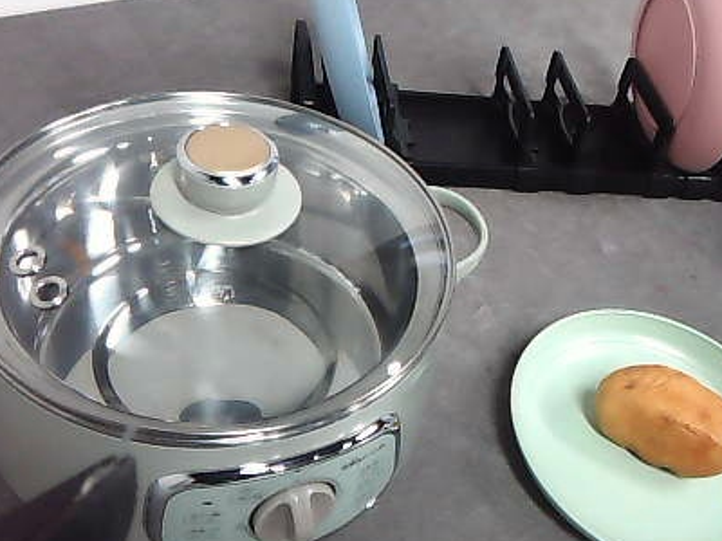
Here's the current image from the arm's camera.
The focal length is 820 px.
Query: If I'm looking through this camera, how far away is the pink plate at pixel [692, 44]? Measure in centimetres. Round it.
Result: Approx. 64cm
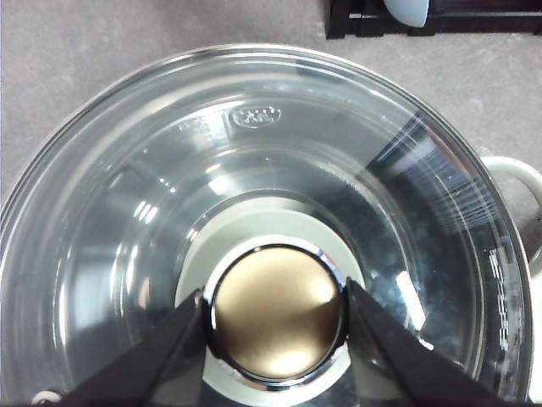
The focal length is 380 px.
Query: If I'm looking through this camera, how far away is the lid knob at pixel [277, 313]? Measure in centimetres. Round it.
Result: Approx. 11cm
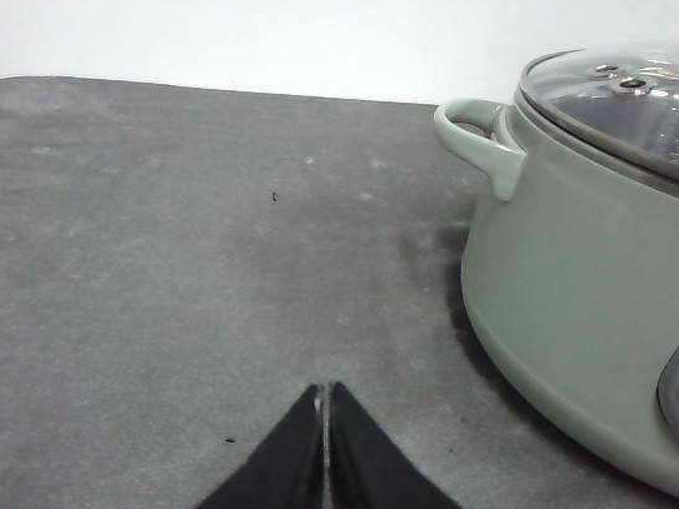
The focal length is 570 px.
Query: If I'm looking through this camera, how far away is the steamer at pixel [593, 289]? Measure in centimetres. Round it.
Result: Approx. 22cm
